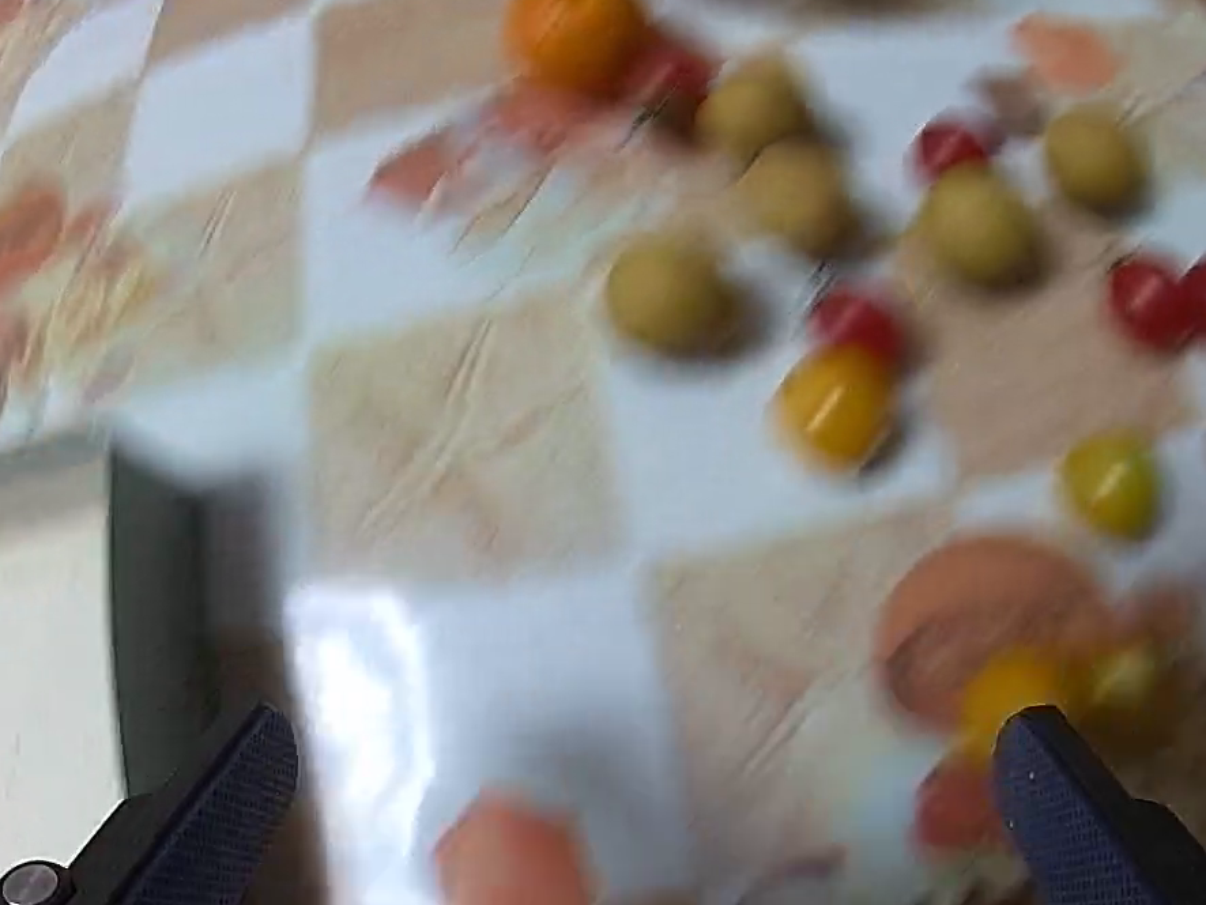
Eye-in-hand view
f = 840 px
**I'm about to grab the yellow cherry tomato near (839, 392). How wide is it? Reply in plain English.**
About 23 mm.

